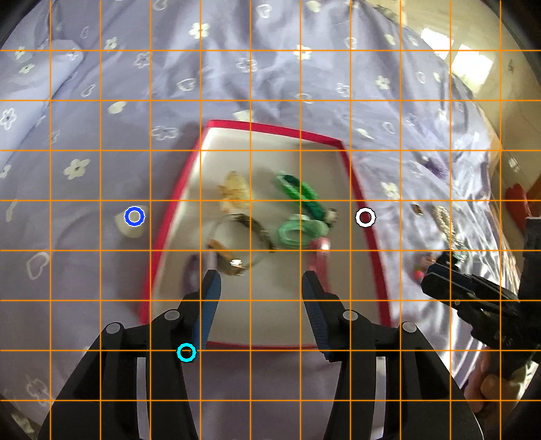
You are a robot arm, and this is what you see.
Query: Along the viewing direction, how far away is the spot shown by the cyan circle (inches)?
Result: 2.4
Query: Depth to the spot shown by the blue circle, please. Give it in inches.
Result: 7.4
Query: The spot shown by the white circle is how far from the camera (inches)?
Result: 8.6
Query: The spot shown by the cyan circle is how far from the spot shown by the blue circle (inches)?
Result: 6.8
